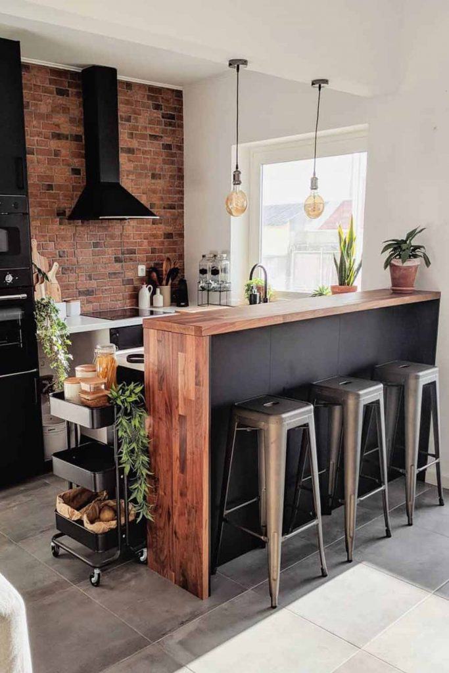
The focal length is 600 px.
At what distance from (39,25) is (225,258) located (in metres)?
2.26

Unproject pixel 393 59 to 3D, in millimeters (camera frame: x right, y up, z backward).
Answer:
(1001, 1642, -3578)

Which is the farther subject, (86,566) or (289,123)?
(289,123)

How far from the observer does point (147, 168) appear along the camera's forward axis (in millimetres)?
5219

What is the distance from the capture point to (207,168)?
525 centimetres

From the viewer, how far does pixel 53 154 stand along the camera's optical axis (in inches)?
182

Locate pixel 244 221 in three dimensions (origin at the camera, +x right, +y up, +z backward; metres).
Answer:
(0.18, 1.00, -5.25)

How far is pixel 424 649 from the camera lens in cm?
225

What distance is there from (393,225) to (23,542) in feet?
9.24

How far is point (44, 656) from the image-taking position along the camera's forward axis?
86.7 inches

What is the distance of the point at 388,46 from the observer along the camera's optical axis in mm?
3525

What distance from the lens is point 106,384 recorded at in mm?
2676

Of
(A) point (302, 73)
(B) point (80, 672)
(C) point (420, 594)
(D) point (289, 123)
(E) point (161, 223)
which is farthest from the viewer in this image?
(E) point (161, 223)

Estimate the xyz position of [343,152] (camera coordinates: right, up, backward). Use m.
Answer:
(0.87, 1.34, -4.39)

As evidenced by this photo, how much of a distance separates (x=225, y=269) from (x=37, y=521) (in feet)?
8.83

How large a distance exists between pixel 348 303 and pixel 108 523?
62.4 inches

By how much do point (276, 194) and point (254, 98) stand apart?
77cm

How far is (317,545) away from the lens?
300 centimetres

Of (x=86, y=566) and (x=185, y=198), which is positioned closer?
(x=86, y=566)

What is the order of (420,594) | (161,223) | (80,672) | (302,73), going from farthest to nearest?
1. (161,223)
2. (302,73)
3. (420,594)
4. (80,672)

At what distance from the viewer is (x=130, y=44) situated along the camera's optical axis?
13.3ft

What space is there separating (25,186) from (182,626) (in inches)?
103

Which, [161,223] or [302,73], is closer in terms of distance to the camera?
[302,73]
